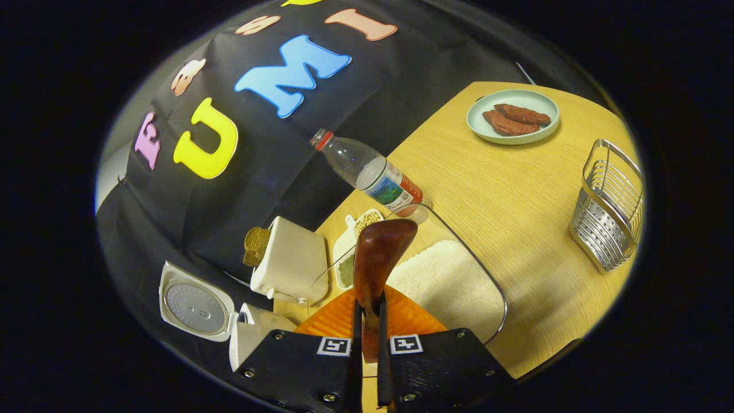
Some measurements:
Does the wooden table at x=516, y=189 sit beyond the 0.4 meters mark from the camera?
No
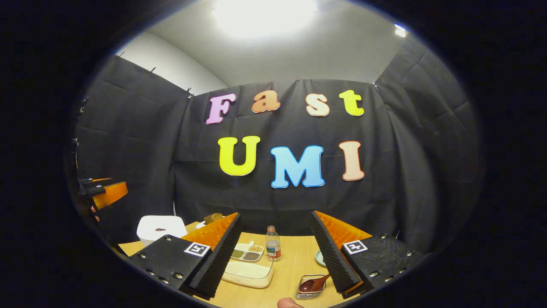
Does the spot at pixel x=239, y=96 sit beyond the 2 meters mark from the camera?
No
